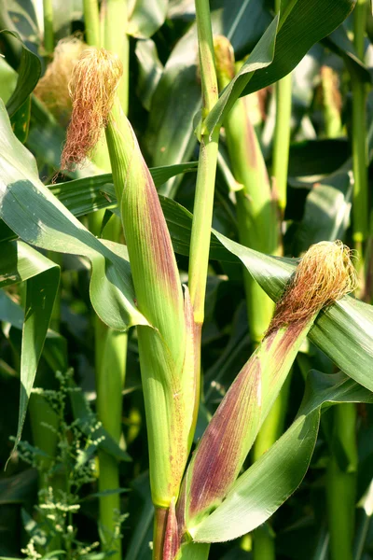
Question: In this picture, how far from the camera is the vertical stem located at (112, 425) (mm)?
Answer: 965 mm

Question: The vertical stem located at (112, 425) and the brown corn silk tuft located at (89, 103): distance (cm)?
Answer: 38 cm

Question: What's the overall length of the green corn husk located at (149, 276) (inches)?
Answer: 13 in

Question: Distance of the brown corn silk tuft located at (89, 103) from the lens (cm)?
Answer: 68 cm

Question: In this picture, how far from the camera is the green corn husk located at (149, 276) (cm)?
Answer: 67 cm

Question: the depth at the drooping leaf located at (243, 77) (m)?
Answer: 0.72 m

